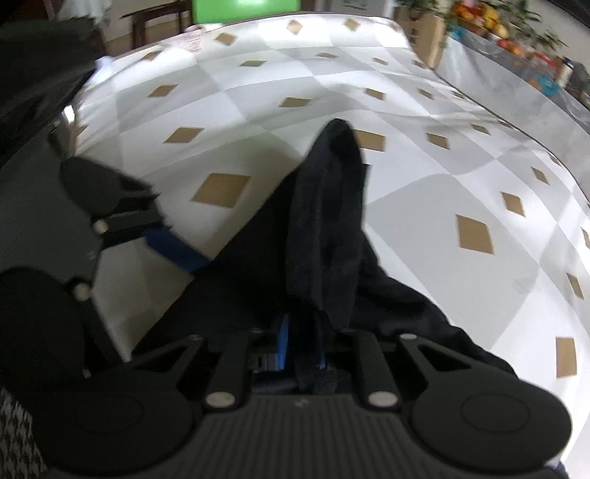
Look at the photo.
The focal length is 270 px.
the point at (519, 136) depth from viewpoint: 0.485 m
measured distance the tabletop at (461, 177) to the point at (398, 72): 0.446 m
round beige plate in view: No
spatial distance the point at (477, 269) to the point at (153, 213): 0.263 m
